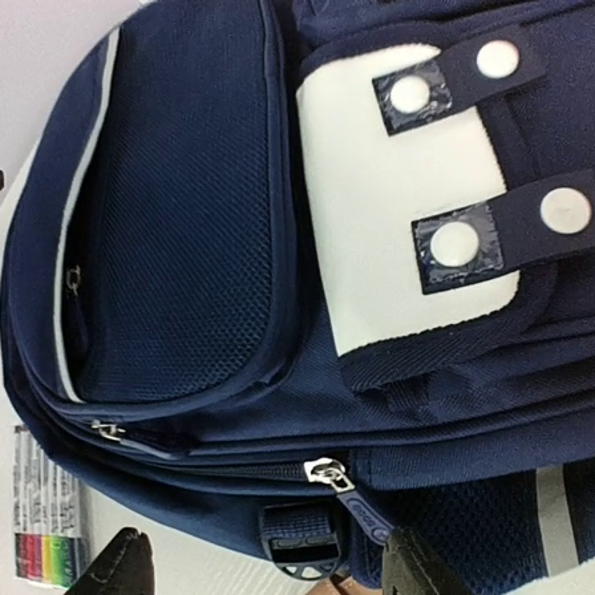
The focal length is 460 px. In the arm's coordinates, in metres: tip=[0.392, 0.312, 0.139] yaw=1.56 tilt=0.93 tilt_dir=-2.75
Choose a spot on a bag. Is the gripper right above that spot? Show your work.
Bag: pixel (357, 266)
Where the gripper would land: (358, 528)
Error right in the picture ≈ 0.014 m
Error up in the picture ≈ 0.076 m
Picture right, in the arm's axes = (cos(yaw), sin(yaw)) = (cos(1.56), sin(1.56)) = (0.011, 1.000)
Picture up, in the arm's axes = (-sin(yaw), cos(yaw)) = (-1.000, 0.011)
Move = error right × picture right + error up × picture up = 0.014 × (0.011, 1.000) + 0.076 × (-1.000, 0.011) = (-0.076, 0.015) m
New position = tip + move = (0.392, 0.312) + (-0.076, 0.015) = (0.316, 0.327) m
Length of the move = √((-0.076)² + 0.015²) = 0.077 m
Lined up (within 0.02 m)? 0.077 ≥ 0.02, so no
